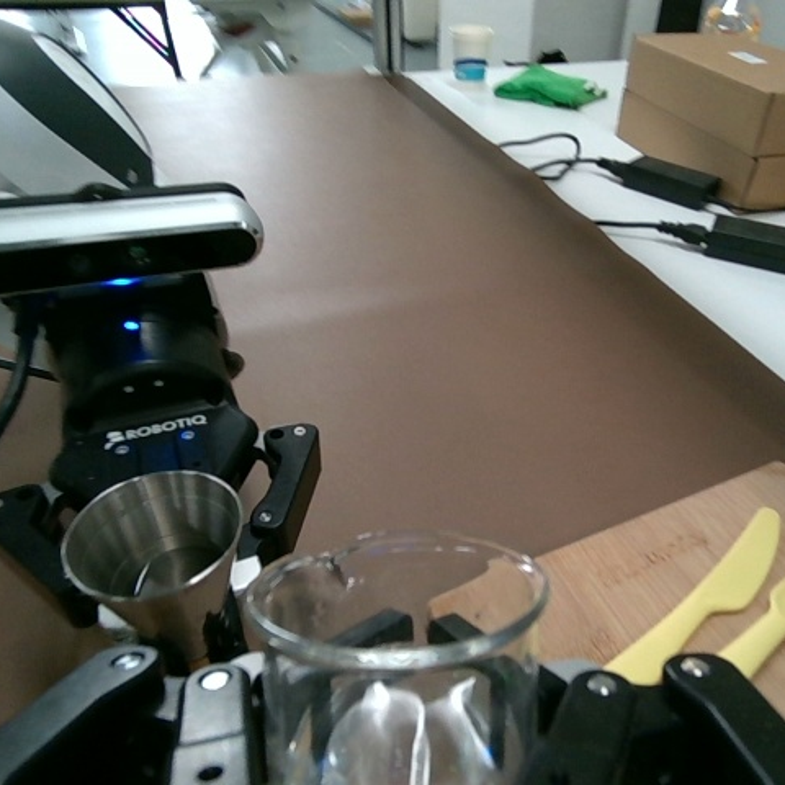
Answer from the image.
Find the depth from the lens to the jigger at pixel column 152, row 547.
19.6 centimetres
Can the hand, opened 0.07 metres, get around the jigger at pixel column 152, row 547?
yes
